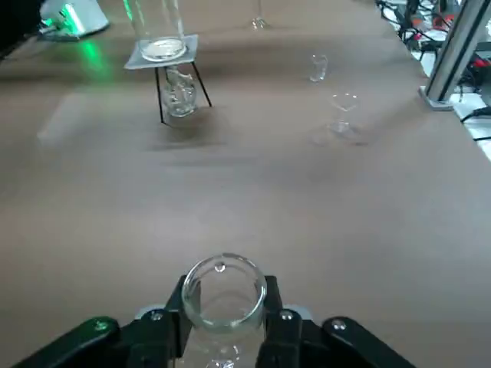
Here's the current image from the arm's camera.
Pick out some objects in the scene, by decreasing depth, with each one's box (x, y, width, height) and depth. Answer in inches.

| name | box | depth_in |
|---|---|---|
| white device | [40, 0, 69, 41] | 37.3 |
| small clear glass | [310, 54, 18, 28] | 29.2 |
| small clear glass | [329, 92, 30, 42] | 24.7 |
| small clear glass | [163, 67, 33, 50] | 24.0 |
| clear wine glass | [311, 91, 53, 55] | 23.0 |
| clear glass flask | [124, 0, 62, 62] | 20.5 |
| metal post | [420, 0, 71, 110] | 19.6 |

